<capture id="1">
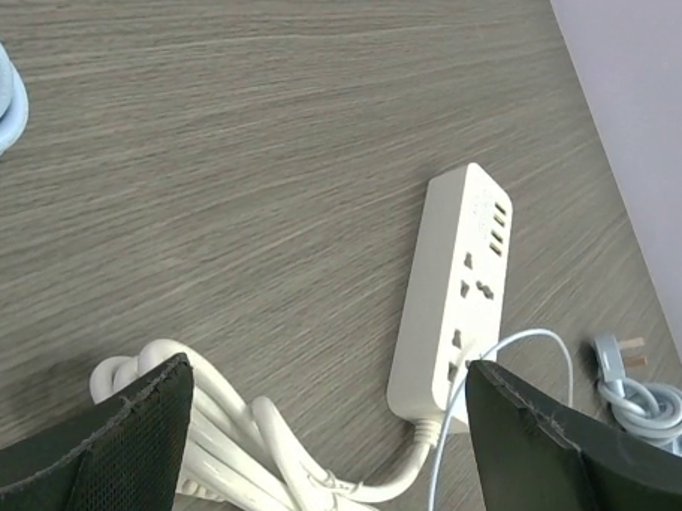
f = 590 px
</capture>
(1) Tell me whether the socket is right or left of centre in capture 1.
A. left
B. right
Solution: B
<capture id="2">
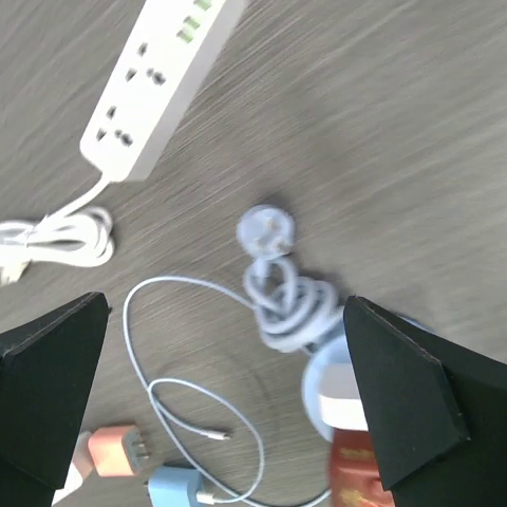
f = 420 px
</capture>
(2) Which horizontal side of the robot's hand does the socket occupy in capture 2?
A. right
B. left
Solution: B
